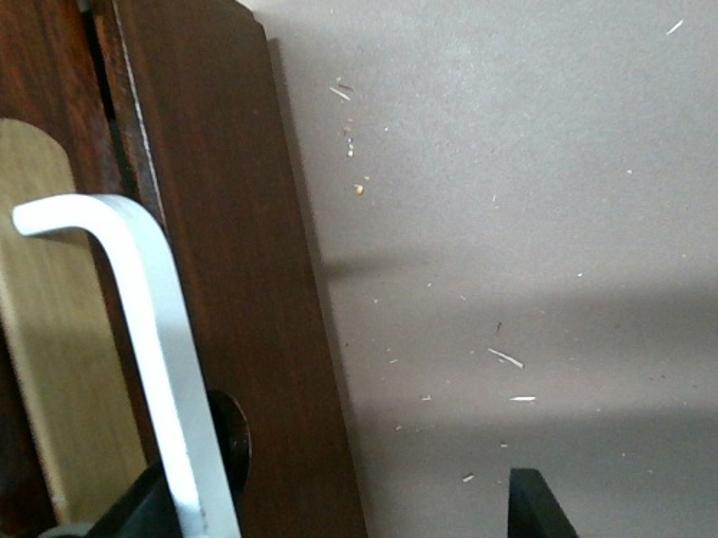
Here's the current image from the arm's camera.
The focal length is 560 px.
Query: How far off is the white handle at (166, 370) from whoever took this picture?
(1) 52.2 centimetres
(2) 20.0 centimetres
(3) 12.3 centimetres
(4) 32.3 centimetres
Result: (3)
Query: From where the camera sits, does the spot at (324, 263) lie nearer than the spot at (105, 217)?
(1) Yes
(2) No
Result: (2)
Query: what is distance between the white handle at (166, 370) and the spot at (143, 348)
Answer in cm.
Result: 0.7 centimetres
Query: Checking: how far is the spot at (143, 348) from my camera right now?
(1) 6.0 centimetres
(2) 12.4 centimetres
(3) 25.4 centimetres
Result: (2)
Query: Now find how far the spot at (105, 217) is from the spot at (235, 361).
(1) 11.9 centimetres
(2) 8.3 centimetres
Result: (2)
